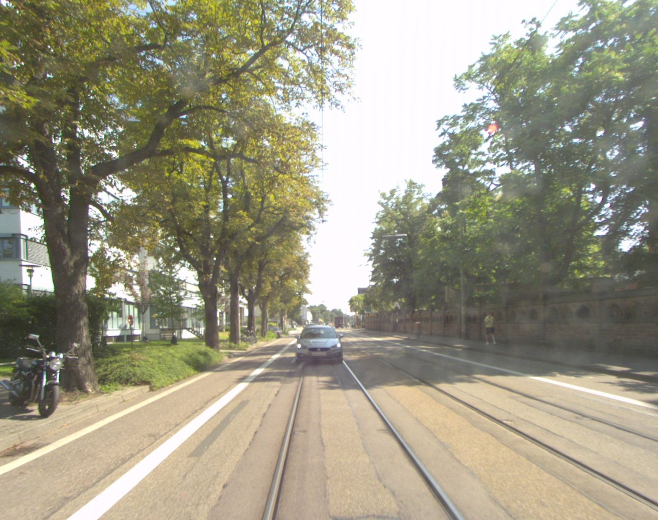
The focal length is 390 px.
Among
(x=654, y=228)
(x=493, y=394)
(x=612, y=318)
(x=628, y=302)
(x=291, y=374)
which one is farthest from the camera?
(x=654, y=228)

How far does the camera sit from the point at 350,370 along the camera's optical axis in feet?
42.9

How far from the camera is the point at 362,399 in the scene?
8.14 metres

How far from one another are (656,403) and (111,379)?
40.5ft

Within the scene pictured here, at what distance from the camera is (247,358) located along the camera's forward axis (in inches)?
742

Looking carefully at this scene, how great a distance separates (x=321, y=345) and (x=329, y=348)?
0.32 meters

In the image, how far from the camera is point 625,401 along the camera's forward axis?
7.39 m

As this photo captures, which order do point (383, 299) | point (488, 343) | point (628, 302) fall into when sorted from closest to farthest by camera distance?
point (628, 302) → point (488, 343) → point (383, 299)

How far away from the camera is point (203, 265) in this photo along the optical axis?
59.2ft

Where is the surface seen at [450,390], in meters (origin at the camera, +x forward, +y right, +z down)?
(8.91, 2.88, 3.09)

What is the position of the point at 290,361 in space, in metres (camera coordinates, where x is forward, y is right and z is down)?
(16.10, -1.65, 4.34)

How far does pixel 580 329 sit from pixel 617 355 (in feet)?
7.07

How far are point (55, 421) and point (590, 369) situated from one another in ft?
45.6

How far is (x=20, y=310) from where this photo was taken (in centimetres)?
1477

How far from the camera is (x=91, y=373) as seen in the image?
8418mm

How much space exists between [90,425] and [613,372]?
13.0 m

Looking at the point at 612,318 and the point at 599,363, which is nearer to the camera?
the point at 599,363

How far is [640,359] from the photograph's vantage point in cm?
1246

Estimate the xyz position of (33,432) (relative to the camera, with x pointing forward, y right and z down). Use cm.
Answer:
(578, -482, 278)

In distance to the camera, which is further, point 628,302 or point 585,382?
point 628,302

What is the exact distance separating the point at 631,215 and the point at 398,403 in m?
20.1

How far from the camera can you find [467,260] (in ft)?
74.1
